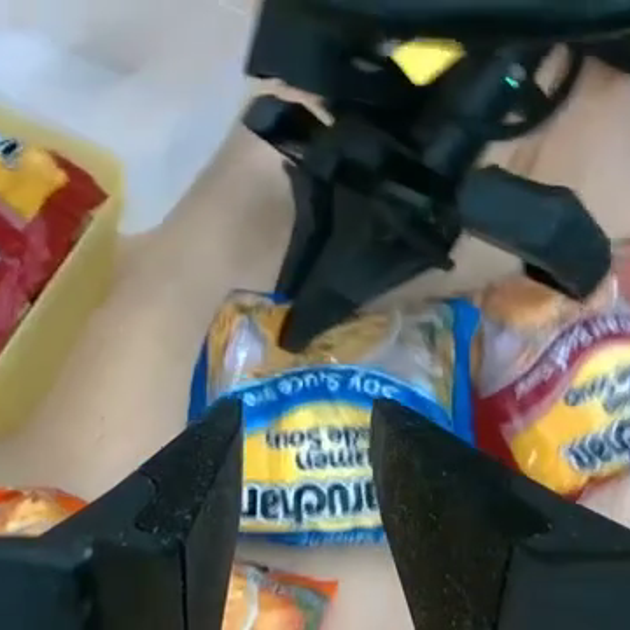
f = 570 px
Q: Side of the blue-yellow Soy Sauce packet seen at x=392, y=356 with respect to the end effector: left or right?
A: right
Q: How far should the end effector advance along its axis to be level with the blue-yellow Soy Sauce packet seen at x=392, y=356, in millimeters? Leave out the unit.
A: 144
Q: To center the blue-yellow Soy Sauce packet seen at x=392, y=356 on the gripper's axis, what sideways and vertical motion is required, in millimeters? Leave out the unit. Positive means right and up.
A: [54, -49]
